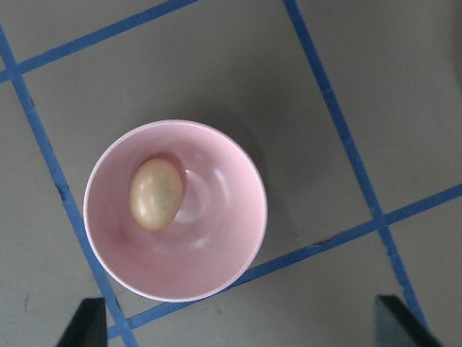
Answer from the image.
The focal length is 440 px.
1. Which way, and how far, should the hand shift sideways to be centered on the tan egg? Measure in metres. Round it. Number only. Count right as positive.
-0.05
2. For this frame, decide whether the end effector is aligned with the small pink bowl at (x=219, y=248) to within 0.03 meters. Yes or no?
No.
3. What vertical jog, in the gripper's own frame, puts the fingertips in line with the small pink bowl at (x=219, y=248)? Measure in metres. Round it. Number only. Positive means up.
-0.04
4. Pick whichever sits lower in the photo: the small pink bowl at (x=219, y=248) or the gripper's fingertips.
The gripper's fingertips.
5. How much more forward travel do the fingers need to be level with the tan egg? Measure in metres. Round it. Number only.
0.19
